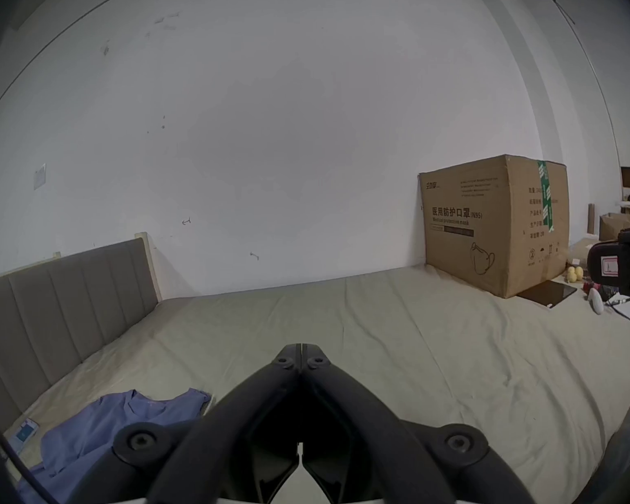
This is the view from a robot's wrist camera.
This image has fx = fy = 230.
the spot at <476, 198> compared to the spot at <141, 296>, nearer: The spot at <476, 198>
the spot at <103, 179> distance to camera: 0.918 meters
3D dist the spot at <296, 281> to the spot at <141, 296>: 0.778 meters
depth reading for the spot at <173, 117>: 0.928 meters
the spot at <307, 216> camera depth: 1.110 meters
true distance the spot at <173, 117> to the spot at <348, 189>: 0.998 meters
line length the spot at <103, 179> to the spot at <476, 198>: 1.858 meters
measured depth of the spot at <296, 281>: 1.160 meters
